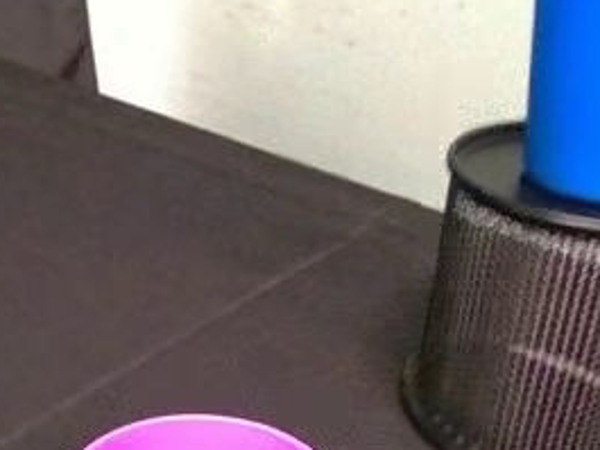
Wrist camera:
Query: What depth would a depth sensor at the camera report for the surface at <410, 338> in meters?
Result: 0.384 m
Query: What depth would a depth sensor at the camera report for the surface at <66, 394> in meters?
Result: 0.326 m
Query: What depth would a depth sensor at the camera report for the surface at <139, 48> in meters?
Result: 1.026 m
Query: What depth would a depth sensor at the camera report for the surface at <404, 48> in meters?
Result: 0.804 m
Query: What depth would a depth sensor at the camera report for the surface at <241, 37> in meters?
Result: 0.920 m
Query: What depth would a depth sensor at the camera report for the surface at <89, 39> in meters?
Result: 0.921 m
Query: How far is the surface at <66, 394> located from the surface at <589, 299> in meters?
Result: 0.182 m
